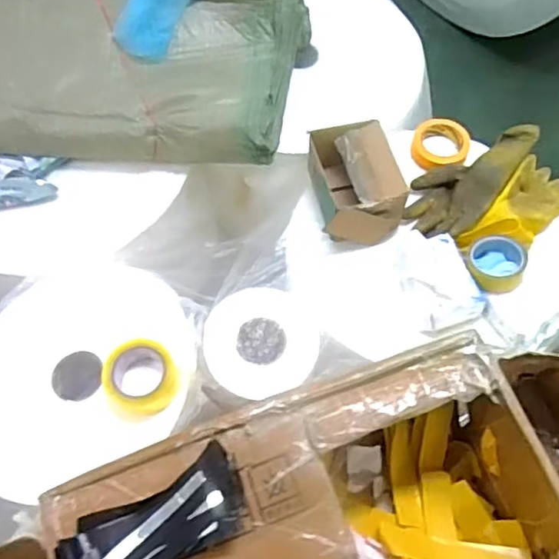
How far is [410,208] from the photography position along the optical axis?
42.23 inches

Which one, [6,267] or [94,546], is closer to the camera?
[94,546]

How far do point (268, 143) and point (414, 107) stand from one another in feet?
1.021

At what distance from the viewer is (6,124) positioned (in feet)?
3.531

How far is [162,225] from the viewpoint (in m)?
1.135

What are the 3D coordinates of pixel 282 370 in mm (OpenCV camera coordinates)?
(5, 145, 955)

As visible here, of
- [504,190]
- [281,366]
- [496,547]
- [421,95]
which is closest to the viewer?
[496,547]

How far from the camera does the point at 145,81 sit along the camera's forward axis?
1130mm

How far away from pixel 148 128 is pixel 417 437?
0.712 m

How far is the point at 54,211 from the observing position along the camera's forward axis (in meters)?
1.117

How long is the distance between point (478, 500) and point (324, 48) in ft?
3.134

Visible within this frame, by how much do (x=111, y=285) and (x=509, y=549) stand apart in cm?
71.5

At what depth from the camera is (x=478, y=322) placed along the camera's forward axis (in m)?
0.988

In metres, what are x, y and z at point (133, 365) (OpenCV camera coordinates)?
(-0.236, 0.139, 0.965)

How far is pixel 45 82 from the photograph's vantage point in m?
1.173

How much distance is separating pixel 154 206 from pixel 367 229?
0.399 meters

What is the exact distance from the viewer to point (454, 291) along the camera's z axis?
94.9cm

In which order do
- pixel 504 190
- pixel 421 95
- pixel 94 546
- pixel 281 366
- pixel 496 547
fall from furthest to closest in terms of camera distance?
pixel 421 95 → pixel 504 190 → pixel 281 366 → pixel 496 547 → pixel 94 546

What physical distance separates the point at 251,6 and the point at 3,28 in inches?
19.95

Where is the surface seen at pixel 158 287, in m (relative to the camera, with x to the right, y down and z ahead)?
(-0.207, 0.013, 1.023)

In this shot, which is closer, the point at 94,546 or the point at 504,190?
the point at 94,546

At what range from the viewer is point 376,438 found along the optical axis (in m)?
0.719

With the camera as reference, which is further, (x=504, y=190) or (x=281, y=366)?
(x=504, y=190)
